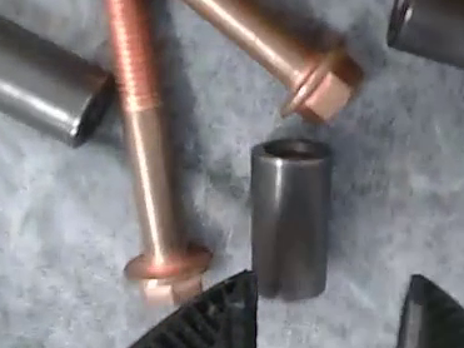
To pick up the sleeve seen at (289, 219), how wide is it across in centimeters?
1.7

If you measured the sleeve seen at (289, 219) with a tape, what would you get along its longest side in centimeters?
3.7

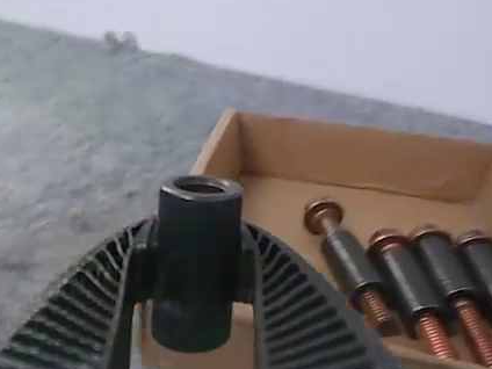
To pick up the black sleeve seen at (199, 265), how wide is it across in centimeters?
1.9

If you measured the black sleeve seen at (199, 265) with a tape, what would you get along its longest side in centimeters?
3.8

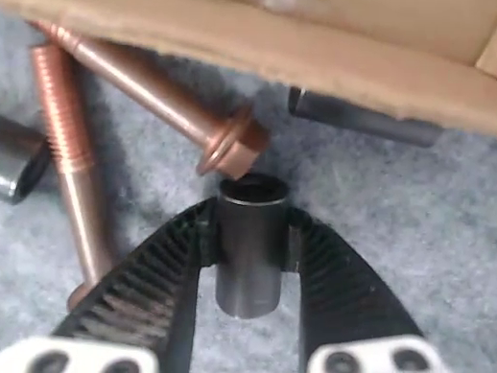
To pick up the dark sleeve seen at (248, 259), how wide is it across in centimeters?
1.8

If you measured the dark sleeve seen at (248, 259) with a tape, what would you get along its longest side in centimeters?
3.9

